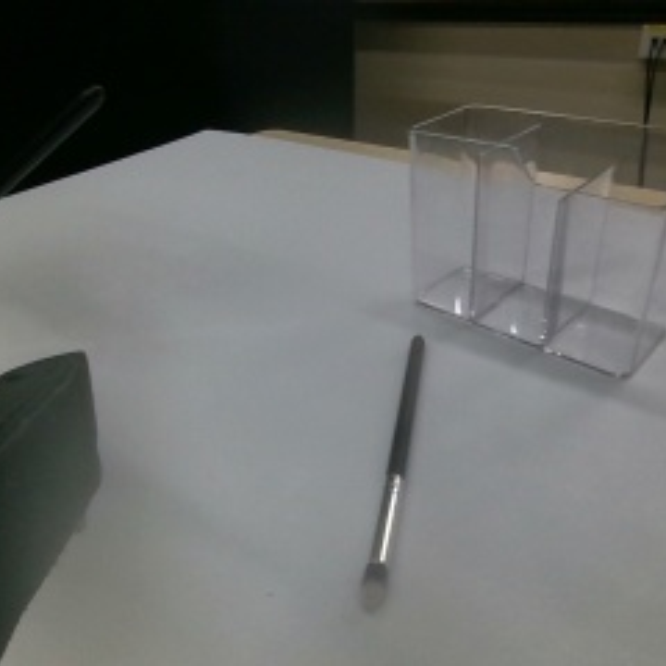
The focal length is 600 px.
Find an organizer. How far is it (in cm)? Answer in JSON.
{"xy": [550, 195], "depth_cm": 26.2}
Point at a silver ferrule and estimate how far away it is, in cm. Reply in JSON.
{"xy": [387, 514], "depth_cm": 21.9}
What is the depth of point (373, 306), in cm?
35.3
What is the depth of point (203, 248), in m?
0.440
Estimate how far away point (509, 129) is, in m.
0.321
